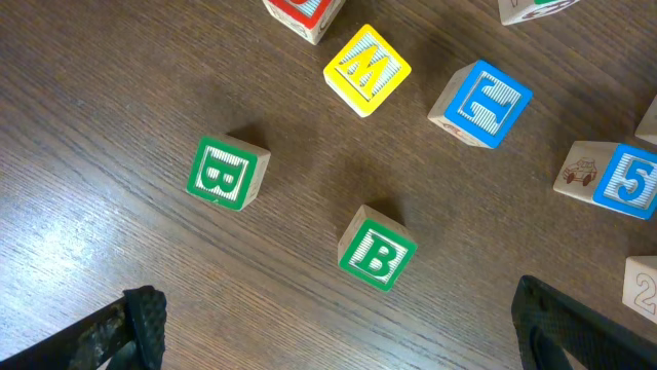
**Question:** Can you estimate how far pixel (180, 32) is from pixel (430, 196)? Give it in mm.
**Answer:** Best guess: 169 mm.

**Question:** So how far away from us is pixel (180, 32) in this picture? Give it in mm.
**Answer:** Approximately 184 mm.

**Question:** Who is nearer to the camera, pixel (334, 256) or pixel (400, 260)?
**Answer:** That would be pixel (400, 260).

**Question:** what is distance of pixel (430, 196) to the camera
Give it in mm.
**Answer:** Close to 193 mm.

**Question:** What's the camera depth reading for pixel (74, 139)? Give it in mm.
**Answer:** Depth: 196 mm.

